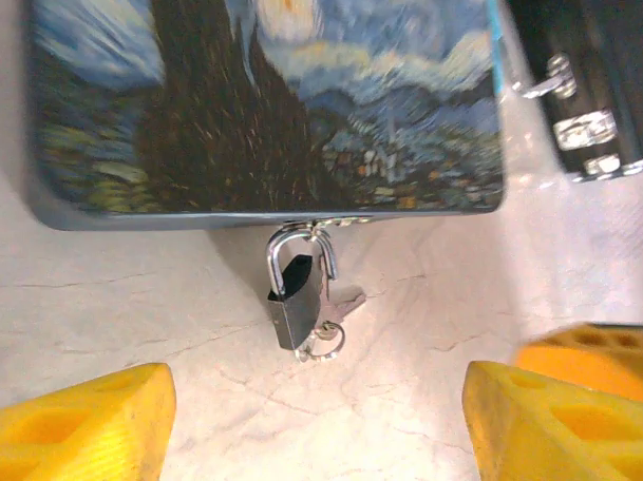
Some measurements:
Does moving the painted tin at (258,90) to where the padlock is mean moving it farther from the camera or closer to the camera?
farther
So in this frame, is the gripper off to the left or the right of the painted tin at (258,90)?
right
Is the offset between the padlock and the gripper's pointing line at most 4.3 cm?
yes
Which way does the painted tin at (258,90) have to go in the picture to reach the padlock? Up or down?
down
